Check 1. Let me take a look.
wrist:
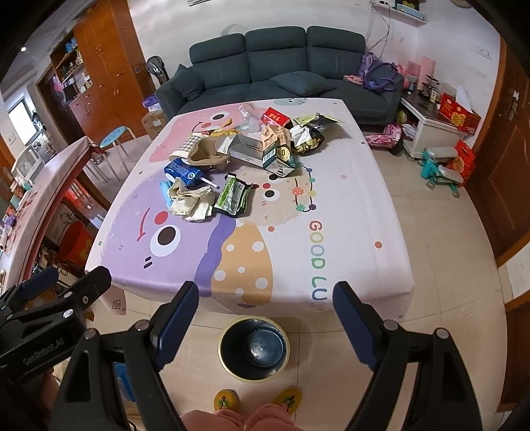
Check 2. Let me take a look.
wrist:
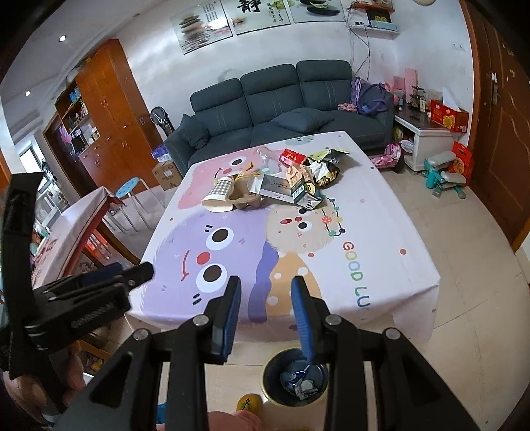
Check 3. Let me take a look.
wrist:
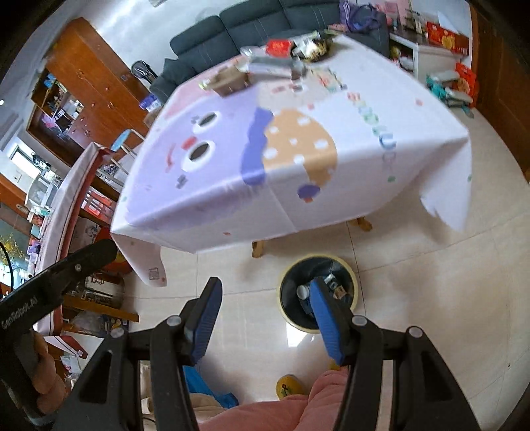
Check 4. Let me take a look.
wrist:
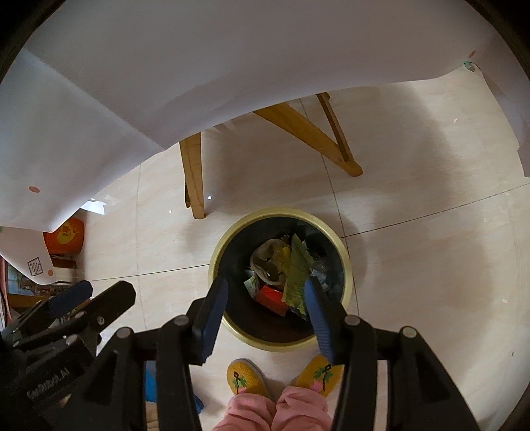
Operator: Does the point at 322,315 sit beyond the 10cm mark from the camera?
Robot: no
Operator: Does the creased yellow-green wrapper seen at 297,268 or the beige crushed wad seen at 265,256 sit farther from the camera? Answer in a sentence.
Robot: Ranking the creased yellow-green wrapper seen at 297,268 and the beige crushed wad seen at 265,256 by depth, the farther comes out as the beige crushed wad.
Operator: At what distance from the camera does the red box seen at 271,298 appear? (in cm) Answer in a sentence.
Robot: The estimated depth of the red box seen at 271,298 from the camera is 41.4cm.
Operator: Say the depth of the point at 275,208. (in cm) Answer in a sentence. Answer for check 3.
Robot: Seen from the camera, the point at 275,208 lies at a depth of 29.0cm.
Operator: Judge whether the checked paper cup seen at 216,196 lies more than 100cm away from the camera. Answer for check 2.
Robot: no
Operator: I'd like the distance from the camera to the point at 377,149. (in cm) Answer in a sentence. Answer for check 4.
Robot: The estimated depth of the point at 377,149 from the camera is 52.0cm.
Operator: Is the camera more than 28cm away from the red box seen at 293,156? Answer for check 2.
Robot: yes
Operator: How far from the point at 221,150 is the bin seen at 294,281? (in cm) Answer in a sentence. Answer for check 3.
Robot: The distance separating the bin seen at 294,281 and the point at 221,150 is roughly 50.7cm.
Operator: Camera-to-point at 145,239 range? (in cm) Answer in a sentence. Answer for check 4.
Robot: The estimated depth of the point at 145,239 from the camera is 69.2cm.
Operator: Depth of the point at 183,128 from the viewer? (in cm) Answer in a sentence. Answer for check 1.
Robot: The image puts the point at 183,128 at a depth of 58.3cm.
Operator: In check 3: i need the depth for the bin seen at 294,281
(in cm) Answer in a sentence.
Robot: Seen from the camera, the bin seen at 294,281 lies at a depth of 66.3cm.
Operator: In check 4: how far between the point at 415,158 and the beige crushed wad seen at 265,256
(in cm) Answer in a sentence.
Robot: Measured point to point, the point at 415,158 and the beige crushed wad seen at 265,256 are 55.4cm apart.
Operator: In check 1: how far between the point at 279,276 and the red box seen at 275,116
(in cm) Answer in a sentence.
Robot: Measured in 3D, the distance from the point at 279,276 to the red box seen at 275,116 is 37.9cm.
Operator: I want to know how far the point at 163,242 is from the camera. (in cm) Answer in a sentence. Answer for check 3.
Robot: Looking through the camera, the point at 163,242 is about 37.7cm away.
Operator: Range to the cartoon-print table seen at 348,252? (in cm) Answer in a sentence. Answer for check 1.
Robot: The cartoon-print table seen at 348,252 appears at a camera distance of 28.1cm.
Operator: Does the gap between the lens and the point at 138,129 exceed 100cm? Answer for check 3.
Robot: yes
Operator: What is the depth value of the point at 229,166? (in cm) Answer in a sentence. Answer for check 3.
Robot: The camera is separated from the point at 229,166 by 25.7cm.
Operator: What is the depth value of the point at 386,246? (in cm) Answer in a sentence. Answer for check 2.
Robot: Along the camera's viewing axis, the point at 386,246 is 31.9cm out.
